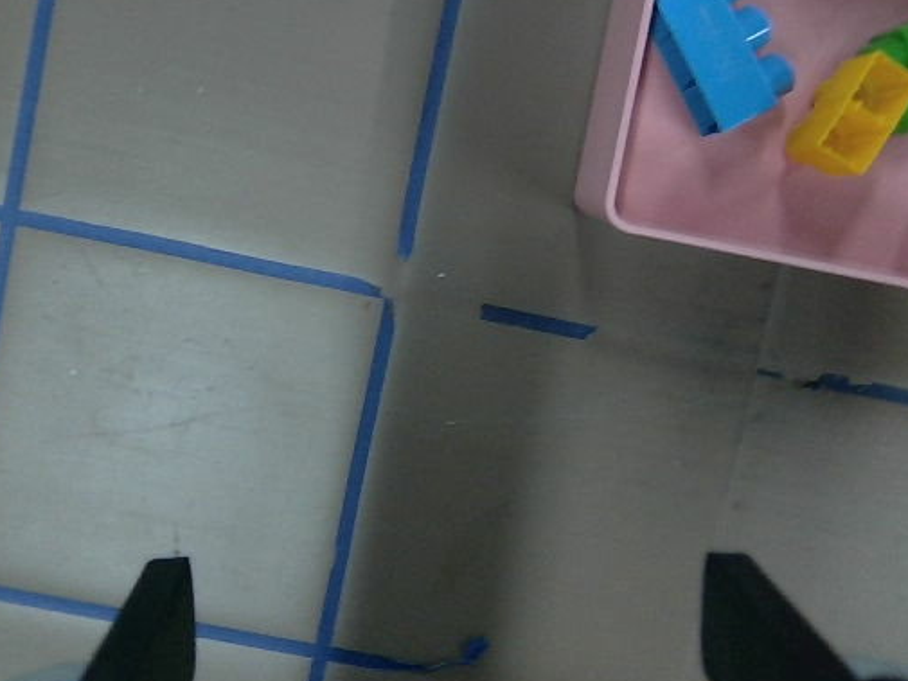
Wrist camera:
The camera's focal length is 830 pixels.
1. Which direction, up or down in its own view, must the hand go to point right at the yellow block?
up
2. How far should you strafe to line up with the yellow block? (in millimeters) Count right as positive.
249
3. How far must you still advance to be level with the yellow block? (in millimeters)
337
